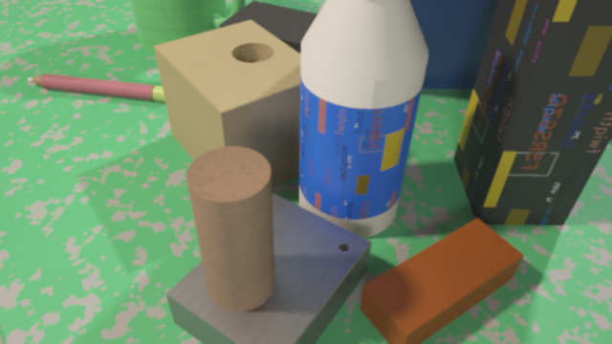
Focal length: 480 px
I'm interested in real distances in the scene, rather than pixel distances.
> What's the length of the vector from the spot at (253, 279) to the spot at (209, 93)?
4.0 in
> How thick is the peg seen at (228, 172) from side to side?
1.1 in
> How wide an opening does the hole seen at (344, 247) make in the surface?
0.2 in
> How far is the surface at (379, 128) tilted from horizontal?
90 degrees
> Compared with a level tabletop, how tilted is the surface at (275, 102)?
90 degrees
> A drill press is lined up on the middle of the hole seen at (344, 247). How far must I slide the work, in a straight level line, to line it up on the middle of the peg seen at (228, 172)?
1.9 in
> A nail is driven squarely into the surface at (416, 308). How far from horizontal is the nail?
90 degrees
